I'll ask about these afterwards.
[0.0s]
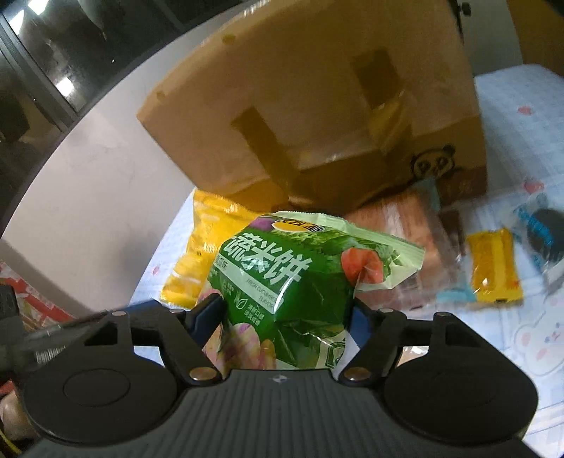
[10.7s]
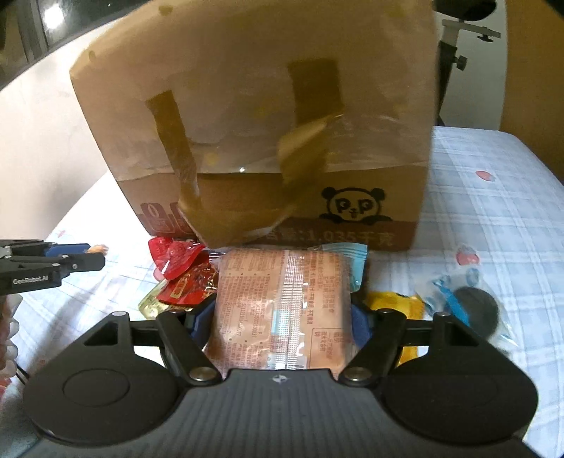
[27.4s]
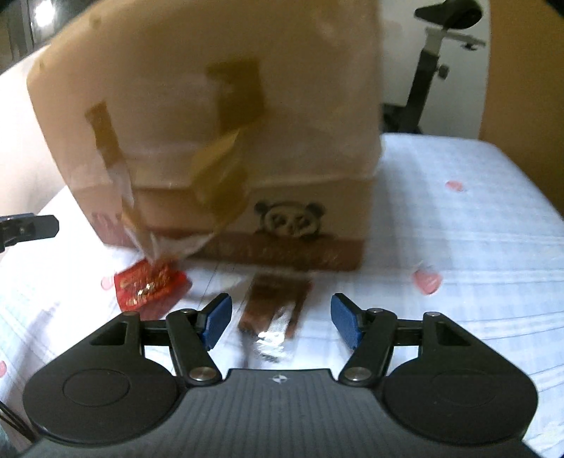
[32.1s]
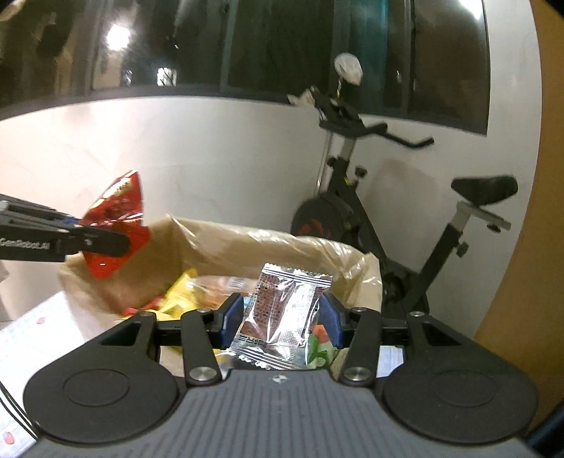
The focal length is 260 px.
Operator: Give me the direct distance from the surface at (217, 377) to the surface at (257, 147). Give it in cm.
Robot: 134.6 centimetres.
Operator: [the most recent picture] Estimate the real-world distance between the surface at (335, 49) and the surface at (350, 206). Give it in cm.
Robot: 107.1 centimetres.
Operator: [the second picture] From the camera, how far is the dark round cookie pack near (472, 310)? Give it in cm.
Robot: 15.3 centimetres.
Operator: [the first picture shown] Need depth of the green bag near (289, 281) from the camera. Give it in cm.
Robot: 10.0 centimetres.
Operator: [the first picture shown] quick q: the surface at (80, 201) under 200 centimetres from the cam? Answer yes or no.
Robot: Yes.
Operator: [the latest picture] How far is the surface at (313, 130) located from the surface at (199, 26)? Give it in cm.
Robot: 90.5 centimetres.
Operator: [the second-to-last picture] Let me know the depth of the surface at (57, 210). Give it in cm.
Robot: 36.3 centimetres.
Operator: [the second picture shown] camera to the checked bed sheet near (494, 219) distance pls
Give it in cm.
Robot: 21.3 centimetres.
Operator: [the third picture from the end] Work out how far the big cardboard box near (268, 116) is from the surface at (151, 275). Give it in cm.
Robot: 20.1 centimetres.
